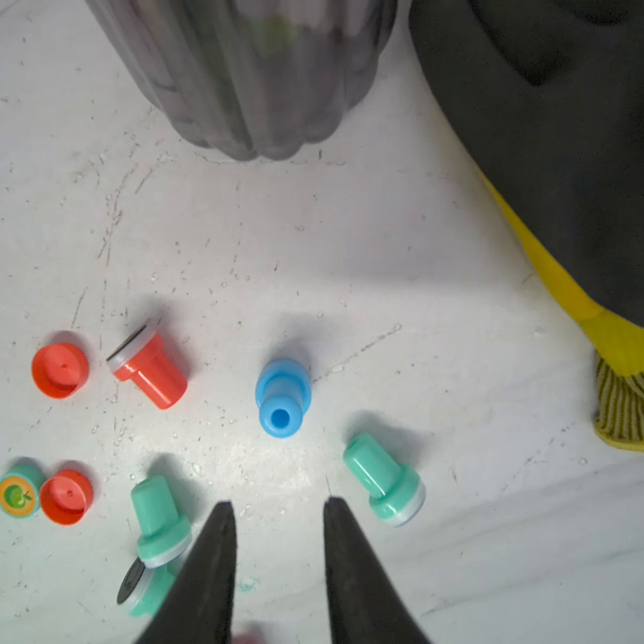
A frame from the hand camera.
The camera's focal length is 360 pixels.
### Estimate how far the red cap at pixel column 59, row 363 sits to the left or right of the gripper tips. Give it in inches. A rough figure will do. Answer in a sentence.
It's 5 in left.

